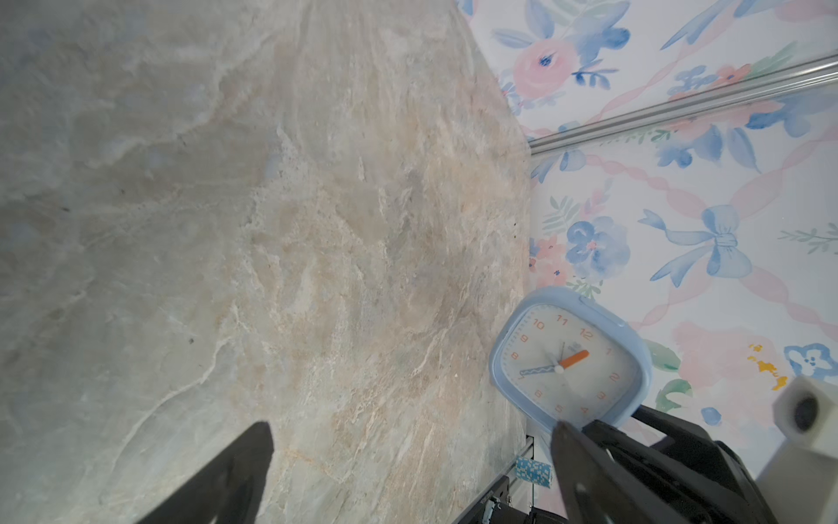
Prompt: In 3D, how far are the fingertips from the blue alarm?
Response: 15 cm

